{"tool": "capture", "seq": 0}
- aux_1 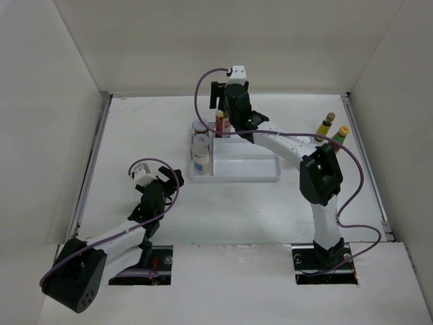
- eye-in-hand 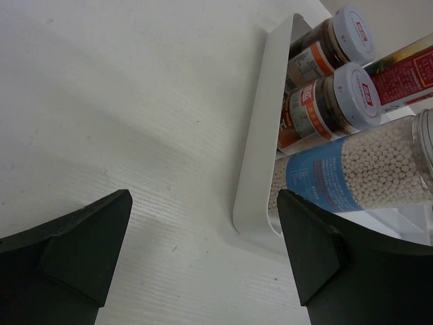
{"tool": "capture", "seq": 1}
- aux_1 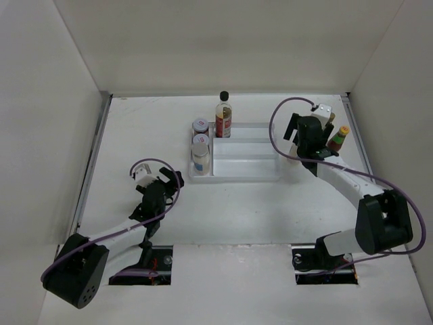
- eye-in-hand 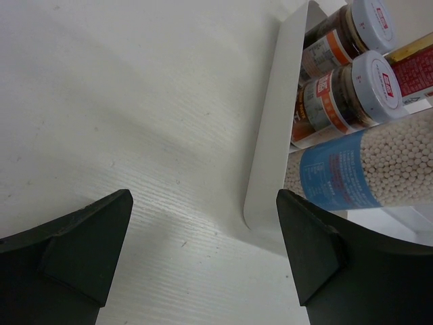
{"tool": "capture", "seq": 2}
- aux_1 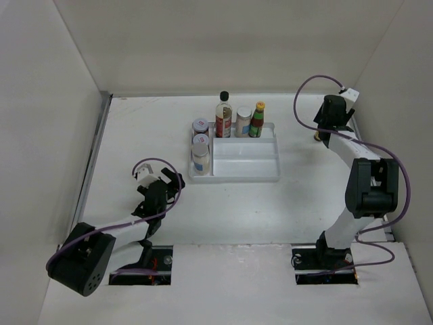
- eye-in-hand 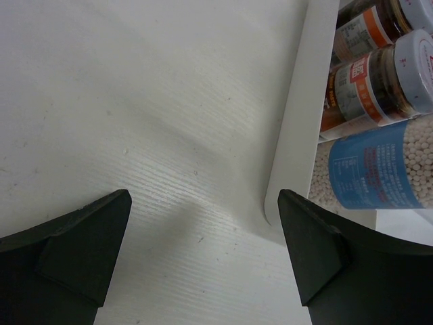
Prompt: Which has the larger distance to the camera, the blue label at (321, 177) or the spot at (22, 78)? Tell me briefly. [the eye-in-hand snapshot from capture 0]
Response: The blue label at (321, 177).

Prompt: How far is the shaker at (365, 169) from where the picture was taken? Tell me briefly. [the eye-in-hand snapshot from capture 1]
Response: Close to 17.4 cm.

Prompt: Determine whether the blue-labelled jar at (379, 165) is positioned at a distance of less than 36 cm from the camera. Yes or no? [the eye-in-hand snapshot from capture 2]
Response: Yes.

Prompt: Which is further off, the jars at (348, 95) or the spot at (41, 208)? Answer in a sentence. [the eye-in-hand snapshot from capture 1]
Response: The more distant is the jars at (348, 95).

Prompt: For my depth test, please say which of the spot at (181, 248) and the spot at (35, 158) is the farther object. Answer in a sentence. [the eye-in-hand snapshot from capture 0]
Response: The spot at (181, 248) is the farther one.

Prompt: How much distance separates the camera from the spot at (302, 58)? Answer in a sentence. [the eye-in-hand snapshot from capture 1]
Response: It's roughly 28.5 cm from the lens.

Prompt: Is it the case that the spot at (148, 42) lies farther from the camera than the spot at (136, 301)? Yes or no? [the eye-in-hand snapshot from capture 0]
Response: Yes.

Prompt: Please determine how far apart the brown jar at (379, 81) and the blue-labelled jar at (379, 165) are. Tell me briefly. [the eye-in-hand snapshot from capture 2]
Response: About 7.0 cm apart.

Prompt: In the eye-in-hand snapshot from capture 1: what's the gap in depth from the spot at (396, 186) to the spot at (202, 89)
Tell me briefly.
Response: Approximately 6.8 cm.

